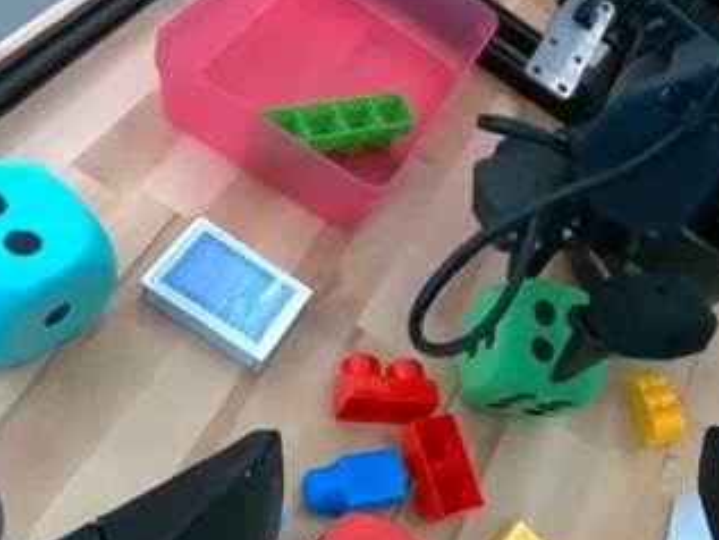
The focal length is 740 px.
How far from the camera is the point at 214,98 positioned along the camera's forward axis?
51.8 centimetres

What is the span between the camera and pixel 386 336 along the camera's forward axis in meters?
0.528

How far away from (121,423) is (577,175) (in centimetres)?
29.3

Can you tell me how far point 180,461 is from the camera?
0.439m

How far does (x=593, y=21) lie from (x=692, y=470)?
1.578 feet

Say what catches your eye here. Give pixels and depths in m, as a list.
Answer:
- green block (343, 119): 0.571 m
- blue-backed card (225, 287): 0.486 m

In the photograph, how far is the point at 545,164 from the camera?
0.387 metres

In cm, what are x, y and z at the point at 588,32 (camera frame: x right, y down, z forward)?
(24.1, -24.7, 76.7)

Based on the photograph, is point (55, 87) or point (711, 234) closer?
point (55, 87)

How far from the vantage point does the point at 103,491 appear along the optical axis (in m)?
0.418

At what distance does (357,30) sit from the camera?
0.683m

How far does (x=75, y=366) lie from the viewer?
45.0 centimetres

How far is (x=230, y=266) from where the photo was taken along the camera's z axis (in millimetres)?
495

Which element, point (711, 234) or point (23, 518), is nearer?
point (23, 518)

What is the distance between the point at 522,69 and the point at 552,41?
0.062 meters

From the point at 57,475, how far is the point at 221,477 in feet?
1.221

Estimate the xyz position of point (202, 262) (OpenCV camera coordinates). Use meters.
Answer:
(-0.100, -0.004, 0.492)

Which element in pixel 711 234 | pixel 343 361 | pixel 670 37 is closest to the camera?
pixel 670 37
